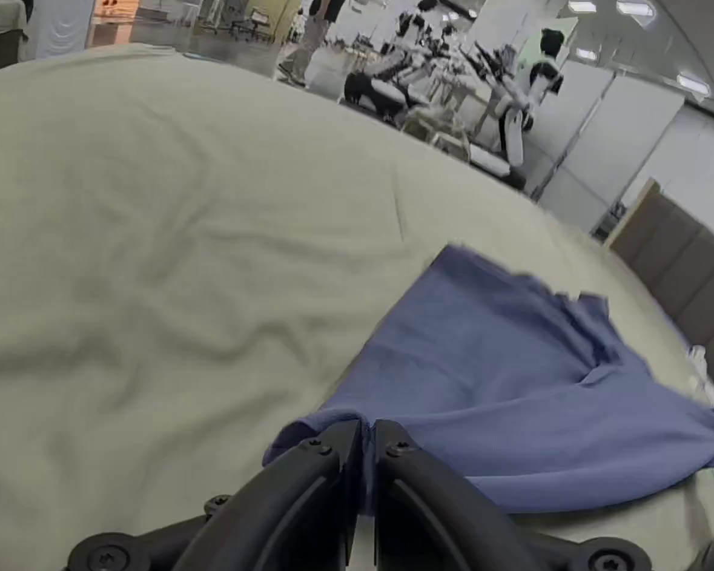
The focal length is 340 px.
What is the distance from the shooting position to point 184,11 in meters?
4.511

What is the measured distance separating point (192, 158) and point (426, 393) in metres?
0.347

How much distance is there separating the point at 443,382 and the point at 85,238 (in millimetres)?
282

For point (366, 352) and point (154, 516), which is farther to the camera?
point (366, 352)

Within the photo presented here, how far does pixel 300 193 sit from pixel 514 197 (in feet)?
2.742

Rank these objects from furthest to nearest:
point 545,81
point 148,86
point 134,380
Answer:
point 545,81 → point 148,86 → point 134,380

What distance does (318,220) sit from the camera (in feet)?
1.174

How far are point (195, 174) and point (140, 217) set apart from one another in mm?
102

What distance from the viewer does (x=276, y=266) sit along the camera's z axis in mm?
275

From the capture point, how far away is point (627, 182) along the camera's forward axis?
2.180m

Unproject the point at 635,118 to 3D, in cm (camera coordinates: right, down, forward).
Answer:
(245.6, -146.4, 213.2)

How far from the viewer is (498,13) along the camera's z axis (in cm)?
429.7

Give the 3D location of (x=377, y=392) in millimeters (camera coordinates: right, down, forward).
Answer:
(13, 68, 212)

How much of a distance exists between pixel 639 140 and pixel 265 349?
331.8 centimetres

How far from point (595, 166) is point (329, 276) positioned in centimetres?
336.6

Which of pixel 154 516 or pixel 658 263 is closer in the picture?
pixel 154 516

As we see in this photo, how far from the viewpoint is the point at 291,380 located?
0.202m

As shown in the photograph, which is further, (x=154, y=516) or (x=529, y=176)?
(x=529, y=176)

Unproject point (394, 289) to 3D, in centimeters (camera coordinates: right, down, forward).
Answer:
(3.5, 0.3, 32.0)

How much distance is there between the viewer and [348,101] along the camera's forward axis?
11.579 ft

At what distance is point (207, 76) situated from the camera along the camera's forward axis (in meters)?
0.674

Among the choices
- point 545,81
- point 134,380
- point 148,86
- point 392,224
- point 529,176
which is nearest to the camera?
point 134,380

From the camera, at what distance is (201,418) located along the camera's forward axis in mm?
160
